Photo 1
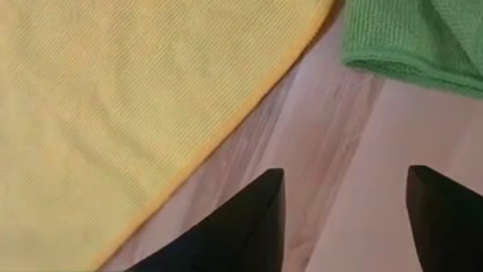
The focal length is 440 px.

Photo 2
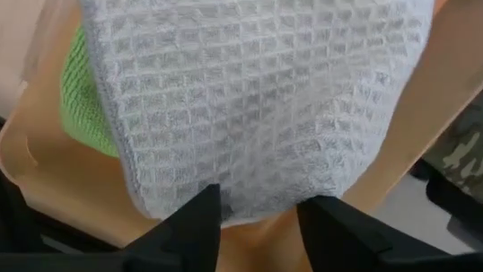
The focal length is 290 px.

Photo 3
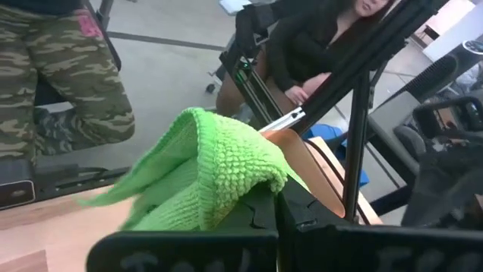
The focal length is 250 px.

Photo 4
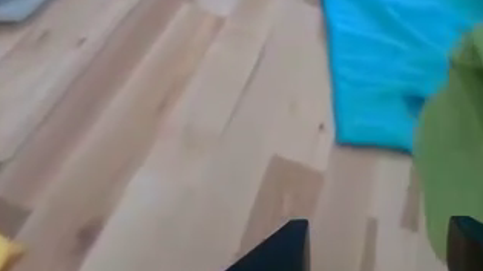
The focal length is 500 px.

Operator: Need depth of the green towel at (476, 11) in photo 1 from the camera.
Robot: Estimated at 7.5 inches.
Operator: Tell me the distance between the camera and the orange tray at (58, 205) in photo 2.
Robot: 5.8 inches from the camera.
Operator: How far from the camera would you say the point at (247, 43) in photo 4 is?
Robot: Roughly 19.4 inches from the viewpoint.
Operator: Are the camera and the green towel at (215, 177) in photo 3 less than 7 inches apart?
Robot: yes
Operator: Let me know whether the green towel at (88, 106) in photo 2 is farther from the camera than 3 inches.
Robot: yes
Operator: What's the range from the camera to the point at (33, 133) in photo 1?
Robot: It's about 11.3 inches away.
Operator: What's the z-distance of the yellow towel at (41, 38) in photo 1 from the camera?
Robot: Around 11.0 inches.
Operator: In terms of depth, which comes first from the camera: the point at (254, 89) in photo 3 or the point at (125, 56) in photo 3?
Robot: The point at (254, 89) in photo 3, by the look of it.
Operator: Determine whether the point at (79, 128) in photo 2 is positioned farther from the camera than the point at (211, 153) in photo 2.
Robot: yes
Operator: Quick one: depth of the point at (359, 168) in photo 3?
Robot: It's 16.1 inches away.
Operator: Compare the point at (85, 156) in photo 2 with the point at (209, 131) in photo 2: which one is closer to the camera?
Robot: Looks like the point at (209, 131) in photo 2.
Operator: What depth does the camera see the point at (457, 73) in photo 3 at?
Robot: It's about 50.1 inches away.
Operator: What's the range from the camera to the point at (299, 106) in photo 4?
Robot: The camera is 17.9 inches from the point at (299, 106) in photo 4.
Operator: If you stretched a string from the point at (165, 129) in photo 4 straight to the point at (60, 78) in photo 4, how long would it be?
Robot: 3.5 inches or so.
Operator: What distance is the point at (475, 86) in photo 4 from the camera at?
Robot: Estimated at 7.4 inches.
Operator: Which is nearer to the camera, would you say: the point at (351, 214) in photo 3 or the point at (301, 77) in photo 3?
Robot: I'd say the point at (351, 214) in photo 3.
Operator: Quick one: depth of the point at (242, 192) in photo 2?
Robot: It's 4.2 inches away.
